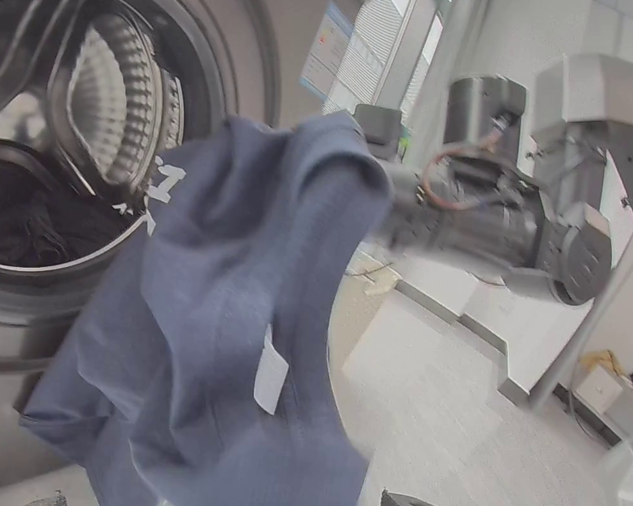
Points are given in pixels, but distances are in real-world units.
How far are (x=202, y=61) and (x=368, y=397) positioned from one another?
96.0 cm

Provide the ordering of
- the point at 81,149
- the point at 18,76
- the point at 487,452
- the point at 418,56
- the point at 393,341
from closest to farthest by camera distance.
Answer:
the point at 18,76
the point at 81,149
the point at 487,452
the point at 393,341
the point at 418,56

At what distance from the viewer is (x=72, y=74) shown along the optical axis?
15.68 inches

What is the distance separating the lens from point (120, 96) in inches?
19.40

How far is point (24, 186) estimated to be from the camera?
1.278ft

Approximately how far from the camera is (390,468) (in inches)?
27.89

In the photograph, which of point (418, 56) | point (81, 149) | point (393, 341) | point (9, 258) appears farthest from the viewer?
point (418, 56)

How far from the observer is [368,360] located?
122.7 centimetres

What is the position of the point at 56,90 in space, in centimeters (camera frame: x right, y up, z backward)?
(-35.8, 26.8, -38.3)

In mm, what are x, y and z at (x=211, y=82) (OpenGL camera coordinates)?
(-91, 168, -302)

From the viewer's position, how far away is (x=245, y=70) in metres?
0.331

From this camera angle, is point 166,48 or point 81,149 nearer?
point 166,48

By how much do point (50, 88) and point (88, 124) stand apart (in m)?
0.091

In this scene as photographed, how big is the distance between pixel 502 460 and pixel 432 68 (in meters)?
2.074

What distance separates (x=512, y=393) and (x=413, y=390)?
0.945m

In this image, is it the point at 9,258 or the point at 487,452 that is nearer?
the point at 9,258

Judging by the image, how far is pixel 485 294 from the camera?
2.481 meters

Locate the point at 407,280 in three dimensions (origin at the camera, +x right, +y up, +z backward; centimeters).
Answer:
(68.0, -18.5, -252.8)

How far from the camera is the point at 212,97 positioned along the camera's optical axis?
0.312 meters

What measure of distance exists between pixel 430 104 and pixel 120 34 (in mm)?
1997

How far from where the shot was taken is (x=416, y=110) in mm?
2109

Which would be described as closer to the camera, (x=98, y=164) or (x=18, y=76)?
(x=18, y=76)

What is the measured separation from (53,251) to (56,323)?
10.2cm
